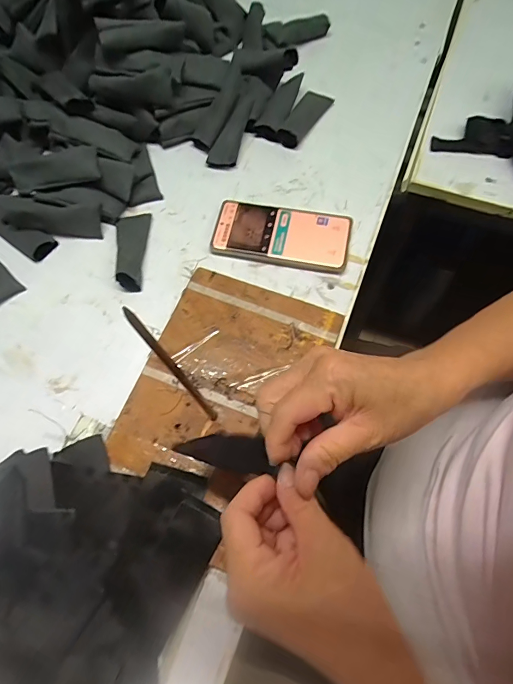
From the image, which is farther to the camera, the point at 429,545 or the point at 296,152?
the point at 296,152

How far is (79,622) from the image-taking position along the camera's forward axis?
1.068ft

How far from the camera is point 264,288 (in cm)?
45.1

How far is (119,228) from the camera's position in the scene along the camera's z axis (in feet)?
1.617

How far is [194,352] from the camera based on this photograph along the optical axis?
0.424m

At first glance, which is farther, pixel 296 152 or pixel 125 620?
pixel 296 152

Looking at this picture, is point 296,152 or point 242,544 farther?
point 296,152

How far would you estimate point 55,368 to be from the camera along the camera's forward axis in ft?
1.425

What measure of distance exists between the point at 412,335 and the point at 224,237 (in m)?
0.647

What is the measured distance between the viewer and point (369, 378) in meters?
0.227

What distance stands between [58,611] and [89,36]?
0.612 metres

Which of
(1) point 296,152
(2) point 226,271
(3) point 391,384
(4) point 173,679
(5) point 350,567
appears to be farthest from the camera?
(1) point 296,152

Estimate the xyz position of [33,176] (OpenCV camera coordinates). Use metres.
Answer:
(-0.263, -0.195, 0.474)

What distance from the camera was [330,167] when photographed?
0.536 metres

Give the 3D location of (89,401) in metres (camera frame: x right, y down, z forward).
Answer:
(-0.174, 0.062, 0.419)

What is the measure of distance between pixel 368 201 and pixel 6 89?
495 mm

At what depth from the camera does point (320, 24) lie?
0.588m

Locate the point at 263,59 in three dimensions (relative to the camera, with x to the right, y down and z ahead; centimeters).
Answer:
(0.9, -37.1, 53.0)

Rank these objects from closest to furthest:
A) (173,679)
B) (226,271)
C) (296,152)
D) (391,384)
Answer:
(391,384) < (173,679) < (226,271) < (296,152)

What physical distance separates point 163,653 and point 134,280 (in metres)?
0.352

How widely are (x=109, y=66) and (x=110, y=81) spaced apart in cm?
2.5

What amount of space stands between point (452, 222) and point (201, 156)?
0.368 metres

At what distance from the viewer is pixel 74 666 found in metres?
0.316
